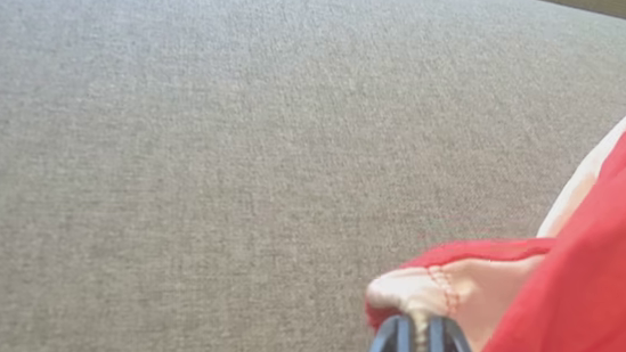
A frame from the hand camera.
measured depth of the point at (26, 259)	0.145 m
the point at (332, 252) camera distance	0.160 m
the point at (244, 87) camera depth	0.208 m
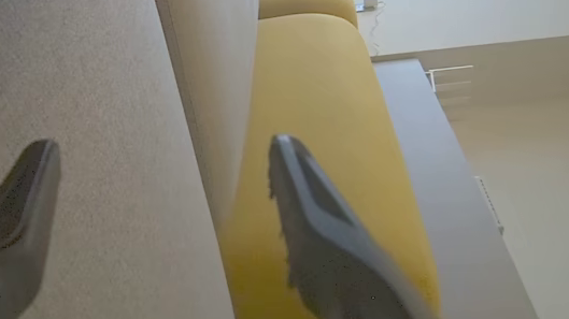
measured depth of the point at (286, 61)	1.499 m
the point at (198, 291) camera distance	0.460 m
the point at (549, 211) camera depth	1.826 m
